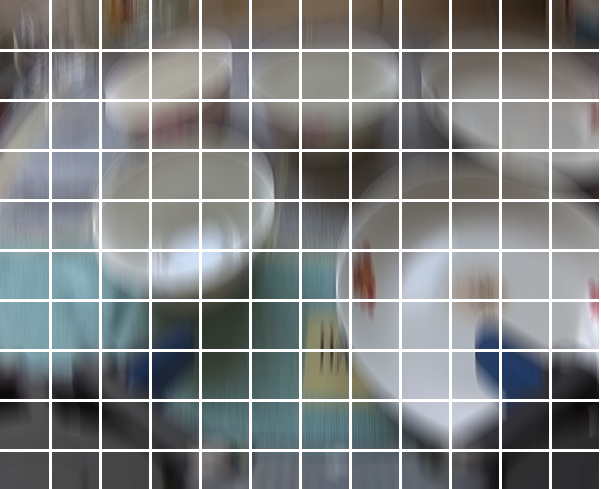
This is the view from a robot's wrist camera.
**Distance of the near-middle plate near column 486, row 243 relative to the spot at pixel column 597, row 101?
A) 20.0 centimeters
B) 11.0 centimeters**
A) 20.0 centimeters

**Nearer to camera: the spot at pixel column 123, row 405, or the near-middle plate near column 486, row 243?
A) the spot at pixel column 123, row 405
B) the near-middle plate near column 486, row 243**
A) the spot at pixel column 123, row 405

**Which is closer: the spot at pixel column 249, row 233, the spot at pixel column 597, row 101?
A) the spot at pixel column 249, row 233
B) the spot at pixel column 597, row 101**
A) the spot at pixel column 249, row 233

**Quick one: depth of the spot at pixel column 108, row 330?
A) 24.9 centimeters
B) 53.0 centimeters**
A) 24.9 centimeters

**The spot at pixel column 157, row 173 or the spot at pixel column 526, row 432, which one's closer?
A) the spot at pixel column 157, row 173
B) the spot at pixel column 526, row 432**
B) the spot at pixel column 526, row 432

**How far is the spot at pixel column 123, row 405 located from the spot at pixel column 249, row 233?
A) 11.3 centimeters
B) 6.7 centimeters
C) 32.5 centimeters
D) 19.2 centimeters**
D) 19.2 centimeters

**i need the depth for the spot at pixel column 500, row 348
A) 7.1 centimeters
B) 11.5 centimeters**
B) 11.5 centimeters

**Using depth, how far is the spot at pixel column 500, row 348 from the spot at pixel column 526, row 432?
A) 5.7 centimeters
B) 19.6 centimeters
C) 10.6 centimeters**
A) 5.7 centimeters

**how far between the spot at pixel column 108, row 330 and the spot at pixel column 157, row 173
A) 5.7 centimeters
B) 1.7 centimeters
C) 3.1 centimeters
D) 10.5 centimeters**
D) 10.5 centimeters

